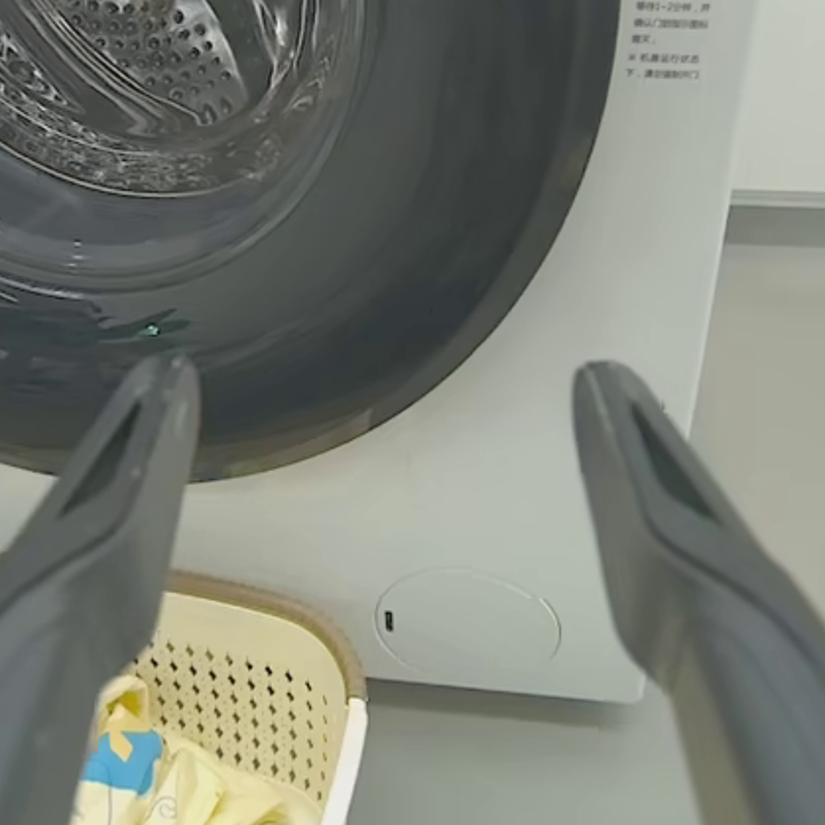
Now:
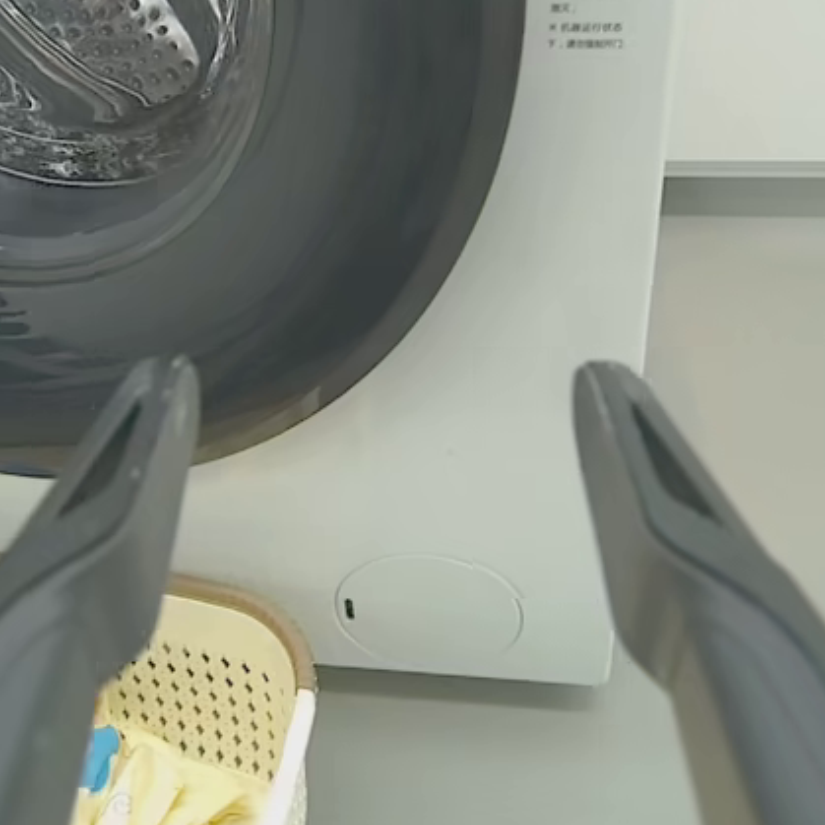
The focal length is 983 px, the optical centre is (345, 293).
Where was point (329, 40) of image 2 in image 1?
[415, 62]
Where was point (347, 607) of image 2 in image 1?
[387, 619]
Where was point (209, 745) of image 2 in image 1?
[247, 752]
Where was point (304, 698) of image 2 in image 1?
[356, 709]
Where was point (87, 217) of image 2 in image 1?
[144, 227]
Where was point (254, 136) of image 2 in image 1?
[332, 153]
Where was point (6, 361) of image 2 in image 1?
[70, 366]
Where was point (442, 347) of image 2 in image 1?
[499, 364]
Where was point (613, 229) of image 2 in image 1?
[676, 254]
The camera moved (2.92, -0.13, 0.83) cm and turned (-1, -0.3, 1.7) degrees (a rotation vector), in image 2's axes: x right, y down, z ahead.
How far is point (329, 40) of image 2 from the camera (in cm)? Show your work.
In image 1: (415, 62)
Lens distortion: small
With the camera's turn undone = (415, 62) rotated by (1, 0.3, -1.7) degrees = (413, 42)
Parallax in x = 413 − 329 = 84 px
Pixels from centre = 413 − 345 = 68 px
Depth = (focal length × move right − pixels from centre × move ahead) / parallax = (983 × 2.92 − 68 × 0.83) / 84 = (2870.36 − 56.44) / 84 = 2813.92 / 84 = 33.5 cm
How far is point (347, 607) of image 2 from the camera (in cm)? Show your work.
In image 1: (387, 619)
Lens distortion: small
With the camera's turn undone = (387, 619) rotated by (1, 0.3, -1.7) degrees = (401, 599)
Parallax in x = 401 − 347 = 54 px
Pixels from centre = 401 − 345 = 56 px
Depth = (focal length × move right − pixels from centre × move ahead) / parallax = (983 × 2.92 − 56 × 0.83) / 54 = (2870.36 − 46.48) / 54 = 2823.88 / 54 = 52.3 cm
